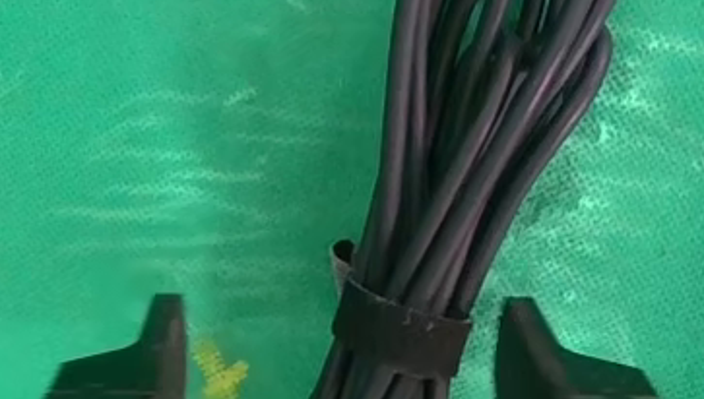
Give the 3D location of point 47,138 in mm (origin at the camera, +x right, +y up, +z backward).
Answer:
(-64, 13, -176)

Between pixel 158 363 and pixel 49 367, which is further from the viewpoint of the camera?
pixel 49 367

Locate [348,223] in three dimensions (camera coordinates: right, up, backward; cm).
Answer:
(-0.1, -0.5, -17.7)

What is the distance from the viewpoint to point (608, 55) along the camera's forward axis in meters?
0.158

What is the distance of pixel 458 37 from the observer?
157 millimetres

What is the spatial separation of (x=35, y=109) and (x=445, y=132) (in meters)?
0.085

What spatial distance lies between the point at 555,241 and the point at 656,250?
0.021 metres

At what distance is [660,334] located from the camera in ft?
0.587

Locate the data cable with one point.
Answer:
(443, 291)

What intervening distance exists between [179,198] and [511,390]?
78mm

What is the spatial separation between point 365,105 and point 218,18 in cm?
3.4

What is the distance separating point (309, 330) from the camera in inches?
7.07

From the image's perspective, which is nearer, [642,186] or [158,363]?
[158,363]

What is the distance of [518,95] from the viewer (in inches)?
5.97

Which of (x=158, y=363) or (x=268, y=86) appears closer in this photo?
(x=158, y=363)

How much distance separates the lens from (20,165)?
0.177 m

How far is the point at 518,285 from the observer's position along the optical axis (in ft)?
0.584

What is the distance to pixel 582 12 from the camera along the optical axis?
0.150 metres
